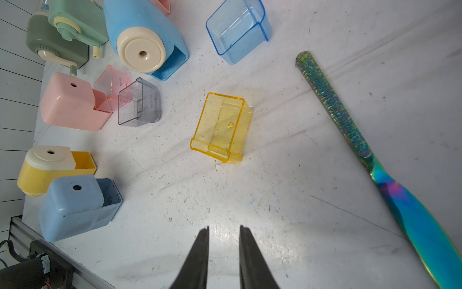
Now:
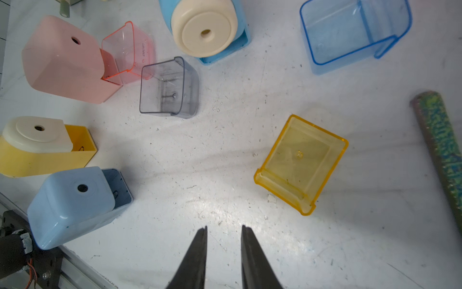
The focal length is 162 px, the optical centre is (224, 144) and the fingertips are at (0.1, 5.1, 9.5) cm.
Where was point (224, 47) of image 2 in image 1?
[162, 62]
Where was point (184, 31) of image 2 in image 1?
[126, 55]
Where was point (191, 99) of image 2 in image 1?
[156, 108]
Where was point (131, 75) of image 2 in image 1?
[112, 101]
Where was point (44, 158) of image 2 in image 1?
[54, 175]
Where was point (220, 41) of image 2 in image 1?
[157, 58]
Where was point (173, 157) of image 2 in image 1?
[148, 156]
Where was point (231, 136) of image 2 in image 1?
[185, 127]
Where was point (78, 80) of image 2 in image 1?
[77, 112]
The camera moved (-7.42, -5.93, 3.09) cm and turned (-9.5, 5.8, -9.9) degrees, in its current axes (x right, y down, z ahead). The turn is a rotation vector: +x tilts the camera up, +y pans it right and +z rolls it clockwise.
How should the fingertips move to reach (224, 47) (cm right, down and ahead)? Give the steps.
Match in image 1: (162, 62)
Lens distortion: small
Corrected for the turn = (162, 62) rotated by (9.5, -5.8, 9.9) degrees = (154, 7)
Disparity in x = 154 - 224 = -70 px
Pixels from centre = 154 - 224 = -70 px
Depth = (focal length * move right - pixels from centre * move ahead) / disparity = (162 * (-7.42) - (-70) * 3.09) / (-70) = (-1202.04 - (-216.3)) / (-70) = -985.74 / (-70) = 14.1 cm
Right of the camera ≈ 0.0 cm
Down from the camera ≈ -7.9 cm
From the fingertips = (right, down, depth) - fingertips = (0.0, -7.9, 14.1) - (0.1, 5.1, 9.5) = (-0.1, -13.0, 4.6) cm
Between the fingers? no
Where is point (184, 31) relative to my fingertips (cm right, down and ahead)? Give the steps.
Match in image 1: (126, 55)
Lens distortion: small
Corrected for the turn = (126, 55) rotated by (9.5, -5.8, 9.9) degrees = (110, -14)
Disparity in x = 110 - 184 = -74 px
Pixels from centre = 110 - 224 = -114 px
Depth = (focal length * move right - pixels from centre * move ahead) / disparity = (162 * (-7.42) - (-114) * 3.09) / (-74) = (-1202.04 - (-352.26)) / (-74) = -849.78 / (-74) = 11.5 cm
Right of the camera ≈ -2.8 cm
Down from the camera ≈ -7.4 cm
From the fingertips = (right, down, depth) - fingertips = (-2.8, -7.4, 11.5) - (0.1, 5.1, 9.5) = (-2.9, -12.5, 2.0) cm
Between the fingers? no
